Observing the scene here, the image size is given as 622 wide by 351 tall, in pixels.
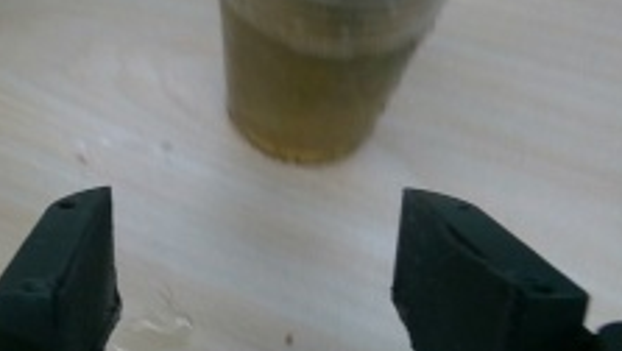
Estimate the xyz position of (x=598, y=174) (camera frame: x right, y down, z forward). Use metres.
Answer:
(0.087, 0.000, 0.206)

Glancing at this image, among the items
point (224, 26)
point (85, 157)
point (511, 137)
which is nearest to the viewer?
point (224, 26)

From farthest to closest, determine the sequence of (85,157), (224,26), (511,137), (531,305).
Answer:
(511,137) > (85,157) > (224,26) > (531,305)

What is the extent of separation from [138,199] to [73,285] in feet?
0.35

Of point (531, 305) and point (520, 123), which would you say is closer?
point (531, 305)

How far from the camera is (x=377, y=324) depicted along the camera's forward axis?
168 millimetres

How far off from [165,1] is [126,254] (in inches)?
3.98

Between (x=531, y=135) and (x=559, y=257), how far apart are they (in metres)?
0.04

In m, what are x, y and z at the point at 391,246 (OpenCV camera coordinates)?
(0.022, 0.021, 0.181)

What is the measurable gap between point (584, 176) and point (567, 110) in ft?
0.09

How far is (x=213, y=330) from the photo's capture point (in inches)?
6.27

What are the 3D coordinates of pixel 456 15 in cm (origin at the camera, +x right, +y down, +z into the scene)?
(5.1, -5.8, 23.4)

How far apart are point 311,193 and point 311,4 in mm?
69

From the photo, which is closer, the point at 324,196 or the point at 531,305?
the point at 531,305

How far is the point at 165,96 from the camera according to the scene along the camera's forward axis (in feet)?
0.64

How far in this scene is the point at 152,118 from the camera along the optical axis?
0.626 feet

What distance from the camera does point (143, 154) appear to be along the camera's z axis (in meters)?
0.18

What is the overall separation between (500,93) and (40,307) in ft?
0.60

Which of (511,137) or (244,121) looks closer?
(244,121)

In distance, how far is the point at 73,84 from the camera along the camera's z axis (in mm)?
193

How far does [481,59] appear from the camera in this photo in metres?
0.22

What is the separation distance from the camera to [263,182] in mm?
185

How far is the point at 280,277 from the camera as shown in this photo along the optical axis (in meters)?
0.17
